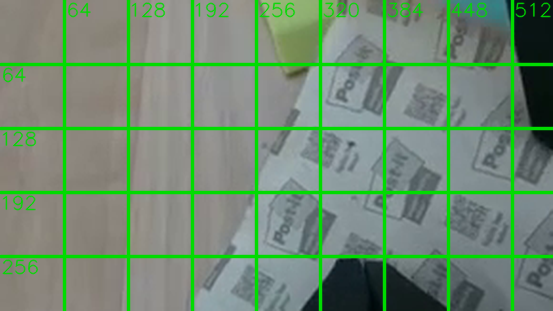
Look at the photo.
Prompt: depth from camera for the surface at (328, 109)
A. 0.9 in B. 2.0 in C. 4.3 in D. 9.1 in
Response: C

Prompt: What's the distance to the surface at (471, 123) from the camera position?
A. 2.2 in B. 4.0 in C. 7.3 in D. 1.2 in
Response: B

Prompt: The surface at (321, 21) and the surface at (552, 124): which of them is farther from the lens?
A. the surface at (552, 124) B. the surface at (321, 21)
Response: B

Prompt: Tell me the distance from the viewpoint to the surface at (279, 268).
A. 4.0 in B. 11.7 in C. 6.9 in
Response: A

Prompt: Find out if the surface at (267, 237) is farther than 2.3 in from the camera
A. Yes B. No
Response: A

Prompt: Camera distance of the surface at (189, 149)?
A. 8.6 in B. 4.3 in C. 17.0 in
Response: B

